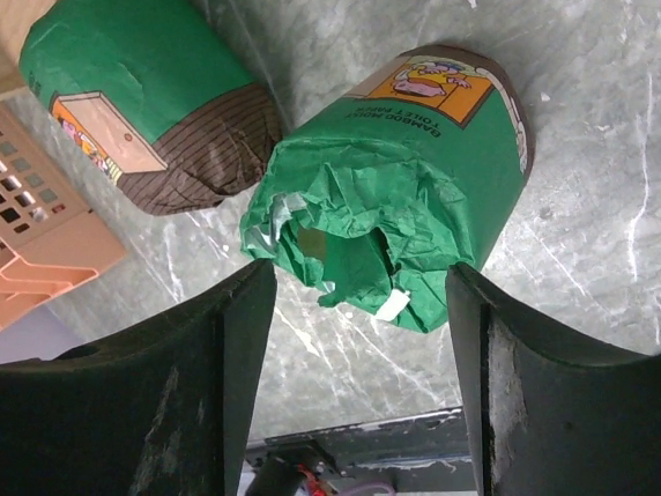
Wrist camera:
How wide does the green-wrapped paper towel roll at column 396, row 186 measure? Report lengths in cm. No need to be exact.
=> It measures about 10 cm.
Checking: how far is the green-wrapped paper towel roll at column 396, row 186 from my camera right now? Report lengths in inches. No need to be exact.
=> Approximately 7 in.
